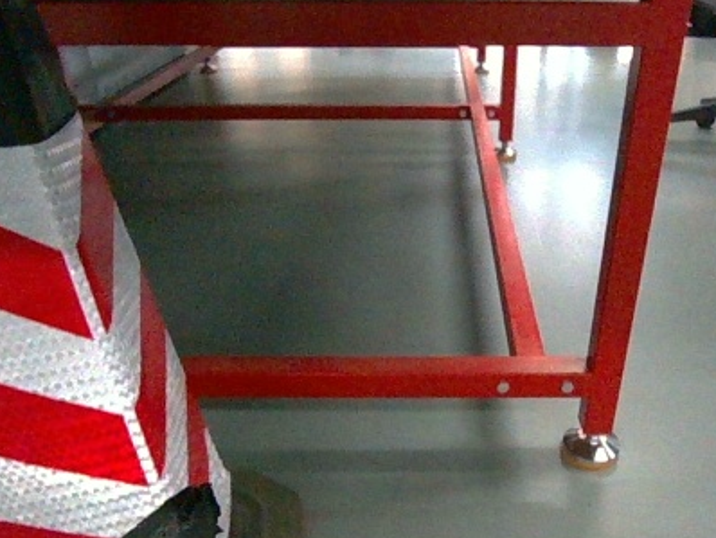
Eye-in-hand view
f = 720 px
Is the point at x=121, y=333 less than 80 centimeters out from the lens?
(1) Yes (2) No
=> (1) Yes
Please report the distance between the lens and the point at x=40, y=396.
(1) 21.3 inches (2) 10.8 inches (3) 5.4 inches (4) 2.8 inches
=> (1) 21.3 inches
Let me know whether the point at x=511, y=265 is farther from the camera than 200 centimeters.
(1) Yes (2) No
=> (2) No
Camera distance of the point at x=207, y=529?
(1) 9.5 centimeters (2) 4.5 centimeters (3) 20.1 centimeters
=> (1) 9.5 centimeters
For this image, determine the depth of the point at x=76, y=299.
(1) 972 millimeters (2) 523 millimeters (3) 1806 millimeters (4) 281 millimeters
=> (2) 523 millimeters
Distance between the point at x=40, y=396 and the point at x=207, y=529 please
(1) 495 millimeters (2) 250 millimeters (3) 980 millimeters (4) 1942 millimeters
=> (1) 495 millimeters
